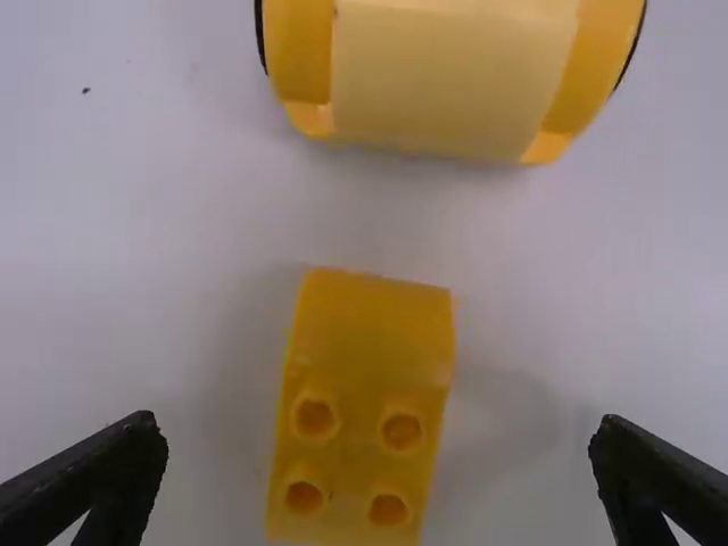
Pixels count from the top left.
What is the true 3D distance from pixel column 702, row 329 to the yellow block at column 362, row 364?
(A) 55 mm
(B) 83 mm
Answer: (B) 83 mm
Check which of pixel column 510, row 89 and pixel column 41, row 390 is farther from the camera.
(A) pixel column 41, row 390
(B) pixel column 510, row 89
Answer: (A) pixel column 41, row 390
the depth at the yellow block at column 362, row 364?
(A) 54 mm
(B) 82 mm
Answer: (B) 82 mm
What's the camera's distance to pixel column 424, row 168?
(A) 99 mm
(B) 49 mm
(C) 199 mm
Answer: (A) 99 mm
From the camera, how far is pixel column 634, row 197?
(A) 149 mm
(B) 100 mm
(C) 223 mm
(D) 67 mm
Answer: (B) 100 mm
Find the real distance, not the image one, between pixel column 634, row 197 and pixel column 510, row 89.
(A) 82 mm
(B) 125 mm
(C) 54 mm
(D) 189 mm
Answer: (C) 54 mm
Pixel column 83, row 19 is less than 170 mm from camera, true?
(A) Yes
(B) No
Answer: (A) Yes
If I'm looking through this camera, how far away is pixel column 642, row 375?
(A) 106 mm
(B) 25 mm
(C) 52 mm
Answer: (A) 106 mm
